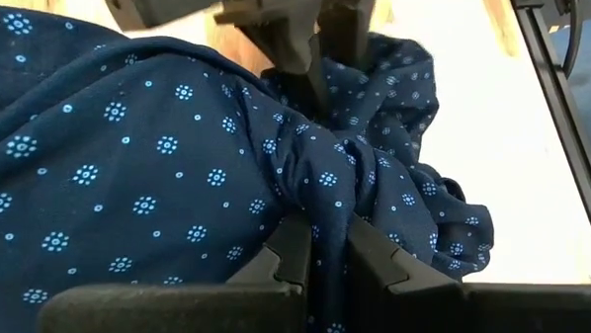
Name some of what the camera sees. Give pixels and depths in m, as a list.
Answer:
- navy garment (326, 215): 0.091 m

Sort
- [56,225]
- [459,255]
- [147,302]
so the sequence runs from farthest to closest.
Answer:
[459,255] → [56,225] → [147,302]

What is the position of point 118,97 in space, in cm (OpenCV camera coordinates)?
(-5.9, -2.3, 10.6)

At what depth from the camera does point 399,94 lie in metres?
0.188

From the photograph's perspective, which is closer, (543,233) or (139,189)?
(139,189)

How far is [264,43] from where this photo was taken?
168mm

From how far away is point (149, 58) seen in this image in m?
0.114

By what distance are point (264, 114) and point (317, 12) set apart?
0.063 metres

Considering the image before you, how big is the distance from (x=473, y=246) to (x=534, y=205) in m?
0.091

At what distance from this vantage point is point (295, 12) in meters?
0.137

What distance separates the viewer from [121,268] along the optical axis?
0.100 metres

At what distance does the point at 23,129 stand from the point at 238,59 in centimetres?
13.2

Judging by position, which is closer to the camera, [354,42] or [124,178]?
[124,178]

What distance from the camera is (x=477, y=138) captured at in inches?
8.26

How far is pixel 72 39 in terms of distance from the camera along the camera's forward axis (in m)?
0.124

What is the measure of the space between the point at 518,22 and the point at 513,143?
10.0cm

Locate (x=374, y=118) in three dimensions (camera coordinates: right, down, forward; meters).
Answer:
(0.045, -0.028, 0.184)

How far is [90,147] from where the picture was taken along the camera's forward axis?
0.332 feet
